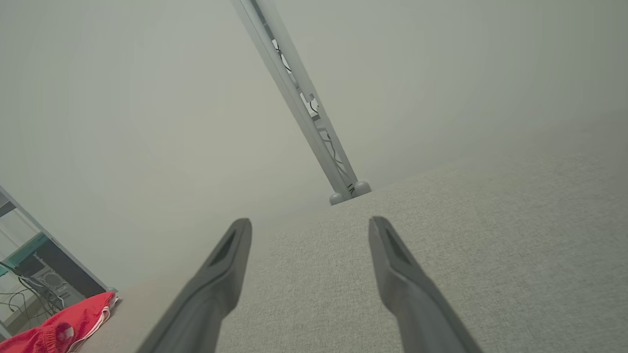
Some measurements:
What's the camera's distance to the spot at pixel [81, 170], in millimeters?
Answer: 838
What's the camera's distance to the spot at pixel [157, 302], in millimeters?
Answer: 474
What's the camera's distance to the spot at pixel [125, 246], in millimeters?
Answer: 935
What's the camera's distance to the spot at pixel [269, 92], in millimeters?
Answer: 705
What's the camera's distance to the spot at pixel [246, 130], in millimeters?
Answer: 744
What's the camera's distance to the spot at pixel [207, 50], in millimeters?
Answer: 684
